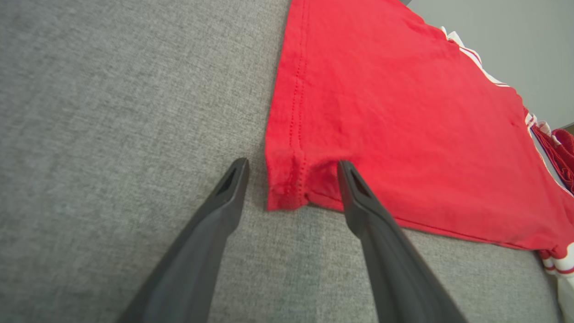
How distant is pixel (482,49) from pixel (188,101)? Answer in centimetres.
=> 89.7 cm
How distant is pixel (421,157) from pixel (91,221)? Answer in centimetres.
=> 17.3 cm
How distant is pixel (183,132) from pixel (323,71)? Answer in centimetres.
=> 8.8 cm
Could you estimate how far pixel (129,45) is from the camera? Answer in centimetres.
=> 8.9 cm
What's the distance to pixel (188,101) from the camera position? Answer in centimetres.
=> 9.2 cm
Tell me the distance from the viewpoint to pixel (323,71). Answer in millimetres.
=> 133 mm
